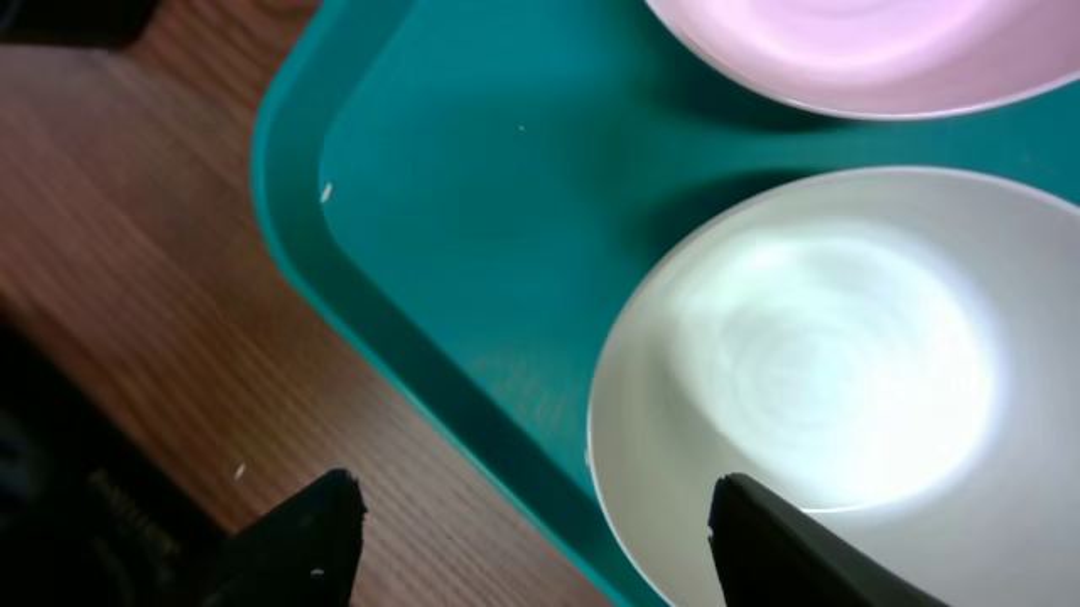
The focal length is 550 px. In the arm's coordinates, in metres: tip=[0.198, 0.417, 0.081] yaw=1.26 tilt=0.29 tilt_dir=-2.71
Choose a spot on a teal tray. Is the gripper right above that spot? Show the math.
Teal tray: at (518, 142)
Where the gripper would land: (587, 358)
Gap right in the picture ≈ -0.022 m
Gap up in the picture ≈ 0.065 m
Picture right, in the arm's axes = (cos(yaw), sin(yaw)) = (cos(1.26), sin(1.26)) = (0.306, 0.952)
Picture up, in the arm's axes = (-sin(yaw), cos(yaw)) = (-0.952, 0.306)
Move = gap right × picture right + gap up × picture up = -0.022 × (0.306, 0.952) + 0.065 × (-0.952, 0.306) = (-0.069, -0.001) m
New position = tip + move = (0.198, 0.417) + (-0.069, -0.001) = (0.129, 0.416) m
Length of the move = √((-0.069)² + (-0.001)²) = 0.069 m
Lined up (within 0.02 m)? 0.069 ≥ 0.02, so no
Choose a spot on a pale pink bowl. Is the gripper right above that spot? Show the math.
Pale pink bowl: at (868, 59)
Where the gripper would land: (587, 358)
Gap right in the picture ≈ 0.071 m
Gap up in the picture ≈ 0.085 m
Picture right, in the arm's axes = (cos(yaw), sin(yaw)) = (cos(1.26), sin(1.26)) = (0.306, 0.952)
Picture up, in the arm's axes = (-sin(yaw), cos(yaw)) = (-0.952, 0.306)
Move = gap right × picture right + gap up × picture up = 0.071 × (0.306, 0.952) + 0.085 × (-0.952, 0.306) = (-0.059, 0.094) m
New position = tip + move = (0.198, 0.417) + (-0.059, 0.094) = (0.139, 0.511) m
Length of the move = √((-0.059)² + 0.094²) = 0.111 m
Lined up (within 0.02 m)? 0.111 ≥ 0.02, so no
